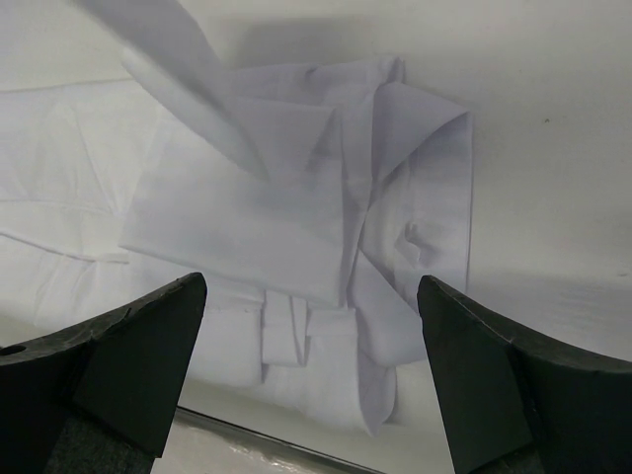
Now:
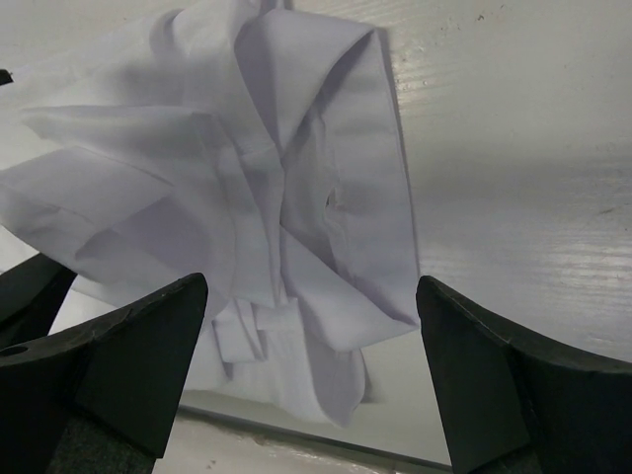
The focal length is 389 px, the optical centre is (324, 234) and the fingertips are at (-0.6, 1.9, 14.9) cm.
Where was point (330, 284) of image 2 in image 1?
[387, 301]
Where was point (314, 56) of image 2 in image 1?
[423, 120]
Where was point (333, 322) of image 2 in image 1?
[382, 336]
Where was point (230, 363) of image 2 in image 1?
[267, 365]
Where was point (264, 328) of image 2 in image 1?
[312, 334]
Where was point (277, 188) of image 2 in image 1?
[362, 212]
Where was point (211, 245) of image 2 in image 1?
[291, 246]
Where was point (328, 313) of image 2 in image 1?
[379, 327]
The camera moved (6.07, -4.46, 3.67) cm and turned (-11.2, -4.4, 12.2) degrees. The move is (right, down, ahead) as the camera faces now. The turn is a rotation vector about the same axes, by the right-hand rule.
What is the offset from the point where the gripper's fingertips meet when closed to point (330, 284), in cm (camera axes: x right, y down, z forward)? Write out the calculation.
Match in image 1: (387, 301)
Lens distortion: small
Without the rotation = (387, 301) rotated by (11.2, 4.4, -12.2) degrees = (422, 207)
Disparity in x = 422 - 330 = 92 px
Pixels from centre = 422 - 324 = 98 px
Depth = (focal length * move right - pixels from centre * move ahead) / disparity = (389 * 6.07 - 98 * 3.67) / 92 = (2361.23 - 359.66) / 92 = 2001.57 / 92 = 21.8 cm
Right of the camera = (x - centre x) * depth / focal length = (330 - 324) * 21.8 / 389 = 0.3 cm
Down from the camera = (y - centre y) * depth / focal length = (284 - 234) * 21.8 / 389 = 2.8 cm
From the fingertips = (right, down, depth) - fingertips = (0.3, 2.8, 21.8) - (-0.6, 1.9, 14.9) = (0.9, 0.9, 6.9) cm
Is that point where the fingertips would close? no
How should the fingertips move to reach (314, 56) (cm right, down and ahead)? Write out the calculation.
Match in image 1: (423, 120)
Lens distortion: small
Without the rotation = (423, 120) rotated by (11.2, 4.4, -12.2) degrees = (428, 3)
Disparity in x = 428 - 314 = 114 px
Pixels from centre = 428 - 324 = 104 px
Depth = (focal length * move right - pixels from centre * move ahead) / disparity = (389 * 6.07 - 104 * 3.67) / 114 = (2361.23 - 381.68) / 114 = 1979.55 / 114 = 17.4 cm
Right of the camera = (x - centre x) * depth / focal length = (314 - 324) * 17.4 / 389 = -0.4 cm
Down from the camera = (y - centre y) * depth / focal length = (56 - 234) * 17.4 / 389 = -8.0 cm
From the fingertips = (right, down, depth) - fingertips = (-0.4, -8.0, 17.4) - (-0.6, 1.9, 14.9) = (0.2, -9.9, 2.5) cm
Is that point where the fingertips would close? no
